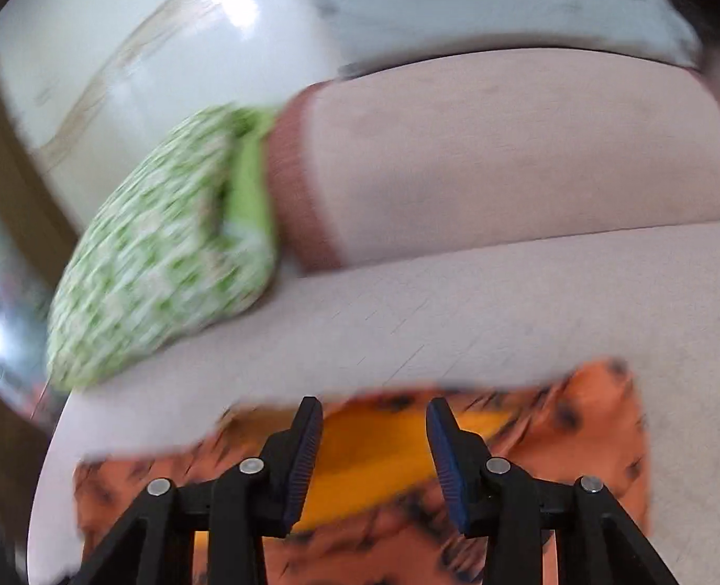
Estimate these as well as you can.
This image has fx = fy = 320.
Which has the larger depth value, the pink sofa back cushion located at (511, 159) or the surface at (231, 547)?

pink sofa back cushion located at (511, 159)

Check which of the surface at (483, 495) and the surface at (302, 172) is farther from the camera.

surface at (302, 172)

Tell me which of the surface at (402, 407) and the surface at (423, 526) sits nearer to the lens.

surface at (423, 526)

Find which of the surface at (524, 312) and the surface at (418, 84) lies farther from the camera.

surface at (418, 84)

For the log: distance between the pink sofa back cushion located at (511, 159) and the surface at (231, 547)? I need it in cm.

37.3

